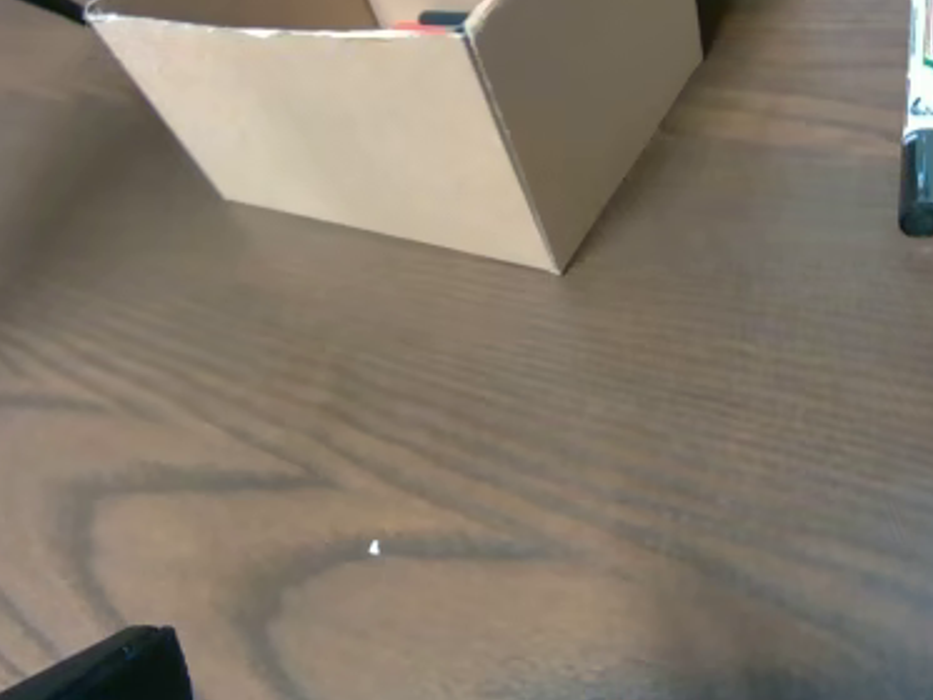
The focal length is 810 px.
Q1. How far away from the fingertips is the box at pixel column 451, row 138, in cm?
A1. roughly 20.4 cm

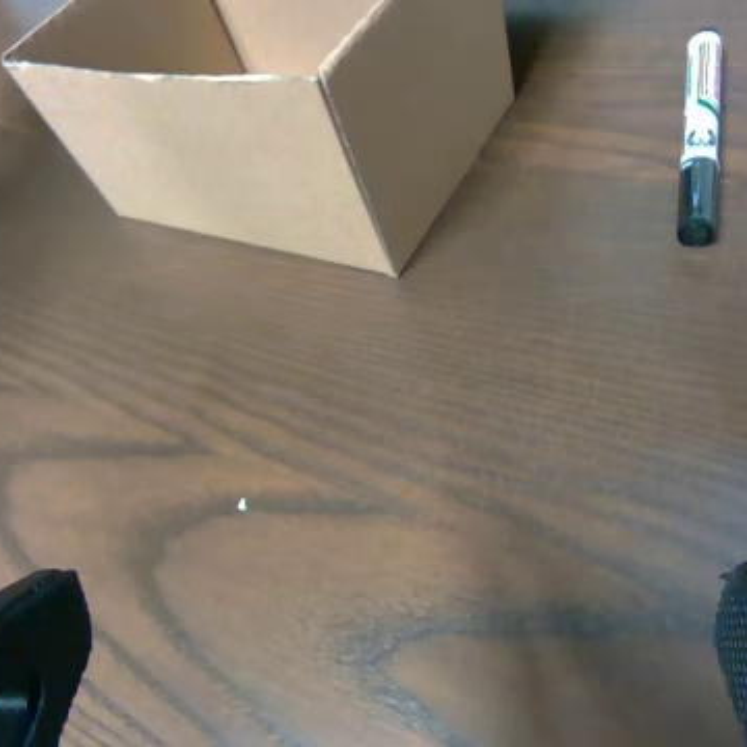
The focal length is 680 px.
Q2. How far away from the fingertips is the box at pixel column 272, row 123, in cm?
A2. roughly 20.4 cm

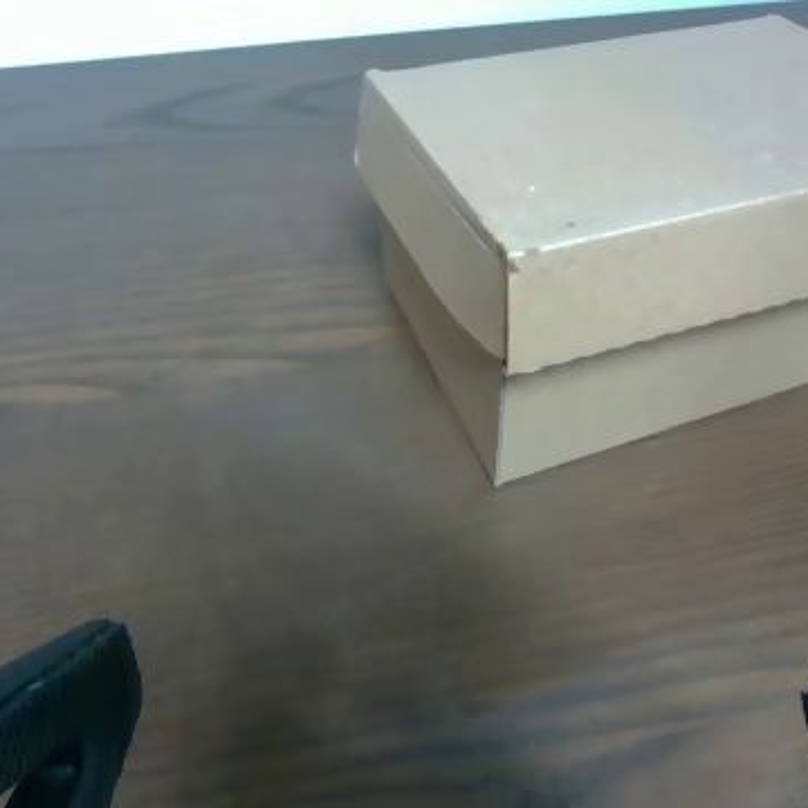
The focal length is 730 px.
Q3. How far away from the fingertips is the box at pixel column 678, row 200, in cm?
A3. roughly 16.1 cm

